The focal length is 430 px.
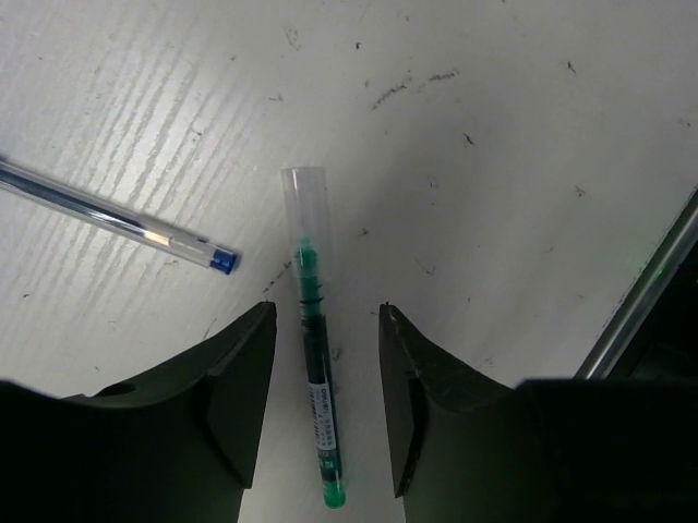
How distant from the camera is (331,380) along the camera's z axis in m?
0.173

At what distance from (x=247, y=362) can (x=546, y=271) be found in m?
0.136

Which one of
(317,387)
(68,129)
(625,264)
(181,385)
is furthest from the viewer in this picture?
(625,264)

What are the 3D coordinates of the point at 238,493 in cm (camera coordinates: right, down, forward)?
(-2.6, 5.7, 10.7)

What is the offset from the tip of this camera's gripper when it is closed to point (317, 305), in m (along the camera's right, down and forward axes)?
(-0.003, -0.001, 0.016)

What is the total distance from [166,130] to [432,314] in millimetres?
123

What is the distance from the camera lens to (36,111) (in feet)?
0.458

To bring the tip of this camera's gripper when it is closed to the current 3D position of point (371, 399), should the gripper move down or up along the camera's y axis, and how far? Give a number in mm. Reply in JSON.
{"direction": "down", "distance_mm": 40}

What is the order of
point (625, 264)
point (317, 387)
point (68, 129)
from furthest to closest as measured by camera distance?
1. point (625, 264)
2. point (317, 387)
3. point (68, 129)

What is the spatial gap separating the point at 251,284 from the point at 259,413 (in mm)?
50

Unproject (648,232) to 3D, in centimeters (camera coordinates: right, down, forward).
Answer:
(13.8, -1.5, 19.0)

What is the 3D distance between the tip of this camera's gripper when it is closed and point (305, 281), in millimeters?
20

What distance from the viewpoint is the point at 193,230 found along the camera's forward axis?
0.156 meters

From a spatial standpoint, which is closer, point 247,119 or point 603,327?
point 247,119

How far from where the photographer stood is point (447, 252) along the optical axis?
0.175m

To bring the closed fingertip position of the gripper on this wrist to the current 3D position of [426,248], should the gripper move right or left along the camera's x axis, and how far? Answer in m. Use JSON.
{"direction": "right", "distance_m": 0.040}

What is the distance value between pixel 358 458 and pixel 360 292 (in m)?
0.075

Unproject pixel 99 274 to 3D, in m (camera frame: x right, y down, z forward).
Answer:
(-0.086, 0.003, 0.153)

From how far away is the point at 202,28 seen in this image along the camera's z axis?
0.143 metres

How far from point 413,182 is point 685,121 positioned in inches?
4.91

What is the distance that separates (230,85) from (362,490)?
0.175 m

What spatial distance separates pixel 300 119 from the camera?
0.155 meters

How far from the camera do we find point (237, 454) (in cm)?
10.5

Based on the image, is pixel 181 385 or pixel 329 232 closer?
pixel 181 385

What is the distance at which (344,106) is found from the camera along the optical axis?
156 mm

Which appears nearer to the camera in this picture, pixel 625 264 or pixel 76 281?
pixel 76 281

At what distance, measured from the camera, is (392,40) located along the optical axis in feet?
0.509
